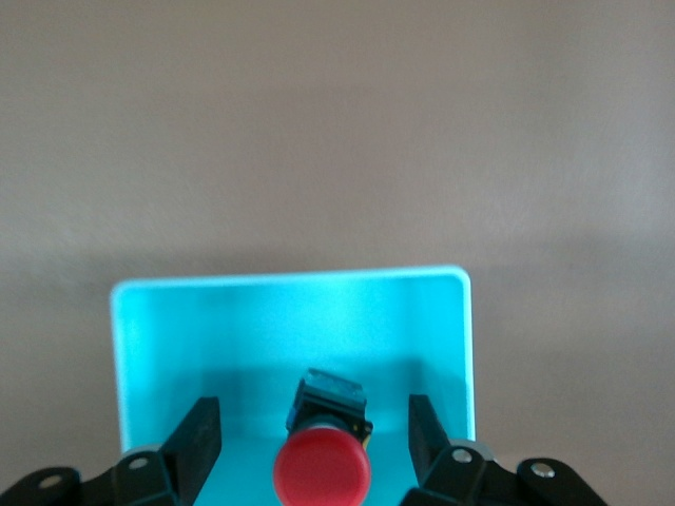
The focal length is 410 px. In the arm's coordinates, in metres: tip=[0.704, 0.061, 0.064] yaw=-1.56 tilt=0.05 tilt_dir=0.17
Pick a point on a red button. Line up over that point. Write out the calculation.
Red button: at (322, 466)
Where the gripper would land: (319, 386)
Error right in the image ~ 0.004 m
Error up in the image ~ -0.017 m
Image right, in the arm's axes = (cos(yaw), sin(yaw)) = (cos(-1.56), sin(-1.56)) = (0.011, -1.000)
Image up, in the arm's axes = (-sin(yaw), cos(yaw)) = (1.000, 0.011)
Move = error right * image right + error up * image up = 0.004 * (0.011, -1.000) + (-0.017) * (1.000, 0.011) = (-0.017, -0.004) m
New position = tip + move = (0.704, 0.061) + (-0.017, -0.004) = (0.687, 0.057) m
Length of the move = sqrt((-0.017)**2 + (-0.004)**2) = 0.017 m
Already lined up (within 0.02 m)? 0.017 < 0.02, so yes
